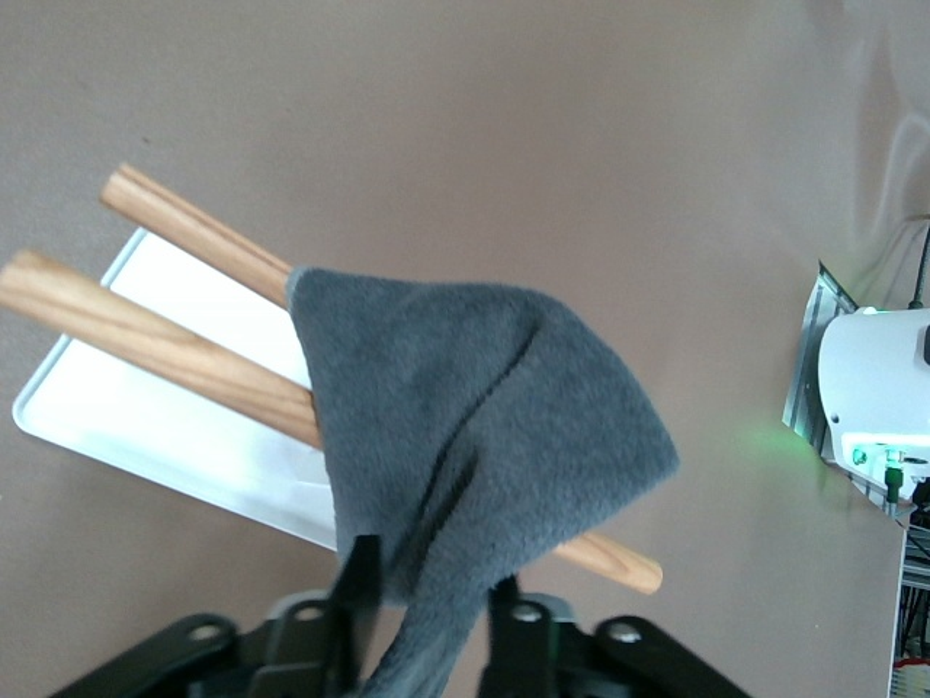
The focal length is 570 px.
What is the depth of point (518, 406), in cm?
14.1
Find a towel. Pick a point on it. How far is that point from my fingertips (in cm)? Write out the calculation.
Where the fingertips would meet: pixel (434, 568), depth: about 16.4 cm
Towel: pixel (486, 428), depth: about 14.2 cm
Forward = object depth - fingertip depth = 14.2 - 16.4 = -2.2 cm
Right of the fingertips: about 1.4 cm
Down from the fingertips: about -4.4 cm
Distance = sqrt(forward^2 + right^2 + down^2) = sqrt((-2.2)^2 + 1.4^2 + (-4.4)^2) = 5.1 cm
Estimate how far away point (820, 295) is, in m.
0.591
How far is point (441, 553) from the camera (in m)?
0.132
